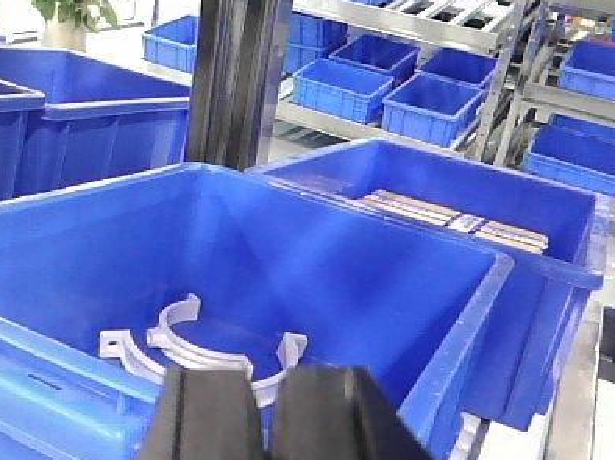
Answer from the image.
Looking through the camera, the point at column 261, row 215 is about 74.4 cm away.
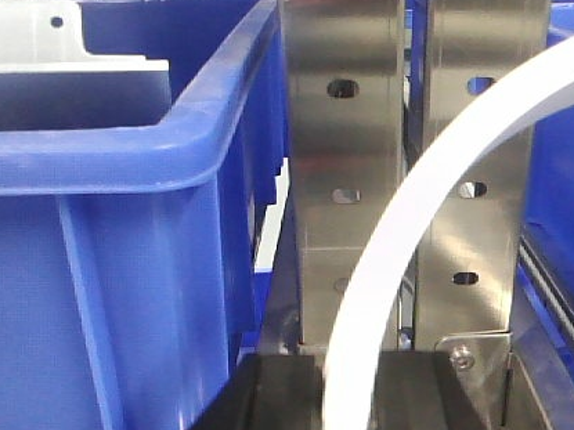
Looking through the camera, the point at column 50, row 380 is about 24.3 cm away.
